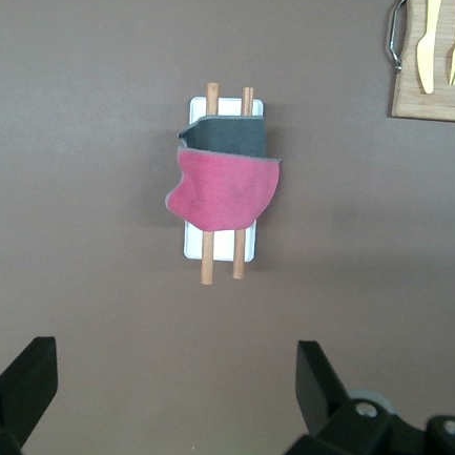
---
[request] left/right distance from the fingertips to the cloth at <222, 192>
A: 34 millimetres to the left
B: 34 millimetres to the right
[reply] B
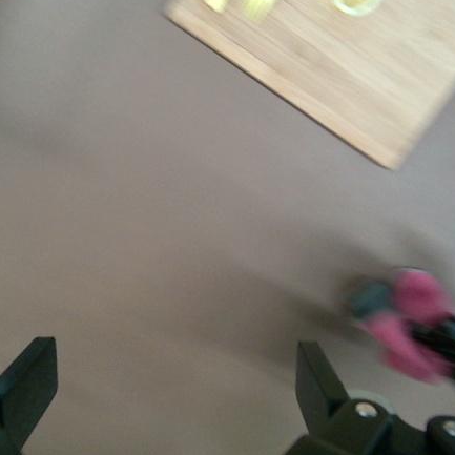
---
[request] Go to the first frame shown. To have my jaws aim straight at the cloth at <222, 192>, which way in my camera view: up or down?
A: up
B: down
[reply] A
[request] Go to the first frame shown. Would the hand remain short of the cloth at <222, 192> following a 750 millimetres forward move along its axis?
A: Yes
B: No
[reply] B
